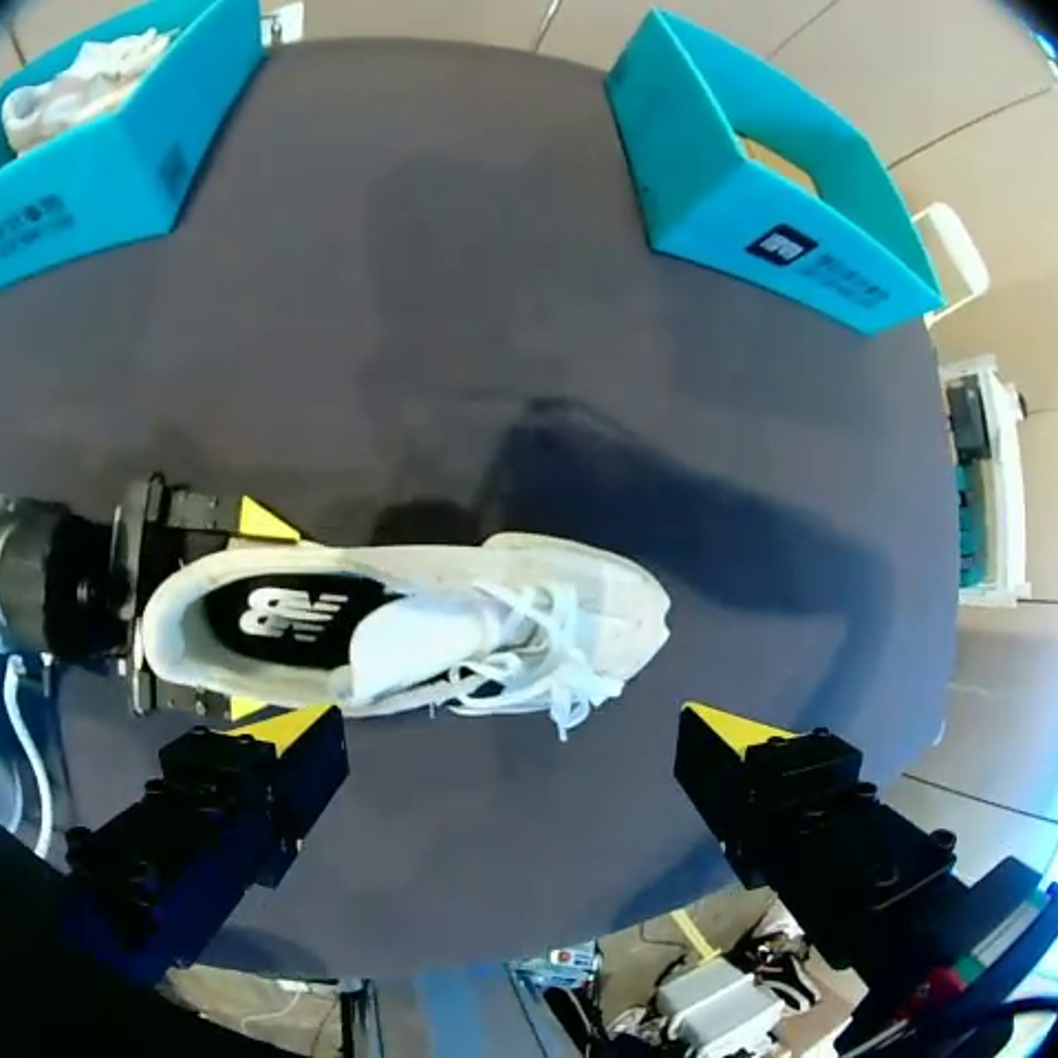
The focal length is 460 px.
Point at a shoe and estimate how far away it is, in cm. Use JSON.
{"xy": [523, 622], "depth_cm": 21.1}
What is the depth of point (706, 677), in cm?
34.9
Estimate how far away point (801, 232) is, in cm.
27.4
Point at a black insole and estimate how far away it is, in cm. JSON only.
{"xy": [285, 618], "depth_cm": 22.9}
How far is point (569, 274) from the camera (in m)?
0.320
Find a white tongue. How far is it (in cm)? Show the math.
Location: (417, 638)
Endpoints: (403, 598), (430, 677)
Size in pixels = sqrt((430 - 403)^2 + (677 - 598)^2) = 83 px
Real size ≈ 3.5 cm
Depth = focal length * real size / size in pixels = 460 * 3.5 / 83 = 19.4 cm
